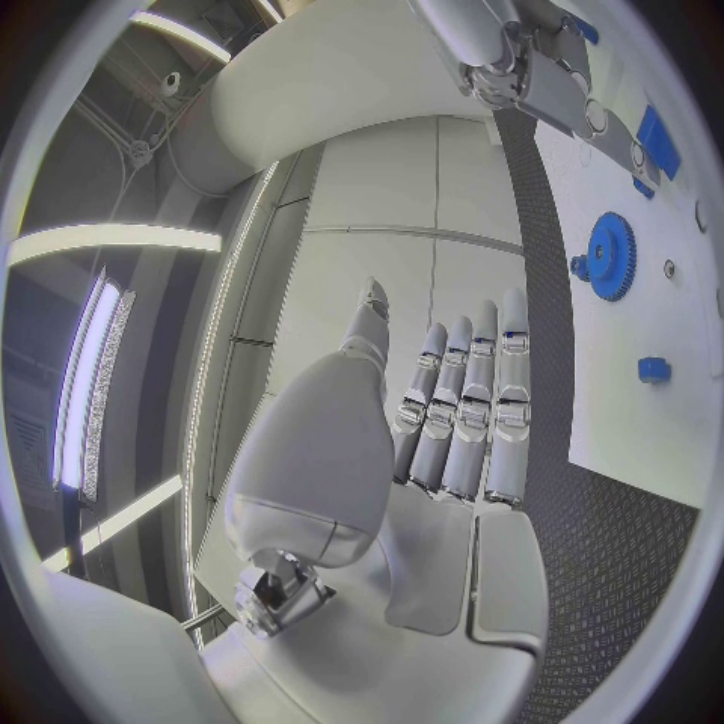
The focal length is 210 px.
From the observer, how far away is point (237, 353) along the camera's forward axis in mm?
2017

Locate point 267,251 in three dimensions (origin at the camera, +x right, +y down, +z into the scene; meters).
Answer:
(-1.104, -1.020, 2.058)

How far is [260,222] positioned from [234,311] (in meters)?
0.903

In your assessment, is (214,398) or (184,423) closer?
(184,423)

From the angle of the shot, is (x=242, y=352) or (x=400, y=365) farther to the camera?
(x=242, y=352)

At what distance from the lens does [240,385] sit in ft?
6.455

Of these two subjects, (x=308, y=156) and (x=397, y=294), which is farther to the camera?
(x=308, y=156)

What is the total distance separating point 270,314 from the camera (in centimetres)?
196.5

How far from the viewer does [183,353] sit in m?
1.563

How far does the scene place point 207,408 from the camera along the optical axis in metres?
1.767

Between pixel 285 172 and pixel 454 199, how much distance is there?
216.0cm

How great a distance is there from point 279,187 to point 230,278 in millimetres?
1090

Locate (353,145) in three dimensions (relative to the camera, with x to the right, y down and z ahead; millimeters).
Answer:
(-85, -1312, 1220)

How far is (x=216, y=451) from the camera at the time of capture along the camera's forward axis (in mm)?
1927

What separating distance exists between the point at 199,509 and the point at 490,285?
2961 mm

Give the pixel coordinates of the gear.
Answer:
(608, 254)

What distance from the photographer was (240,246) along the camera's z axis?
189.5 cm

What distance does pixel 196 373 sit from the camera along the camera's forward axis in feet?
4.975
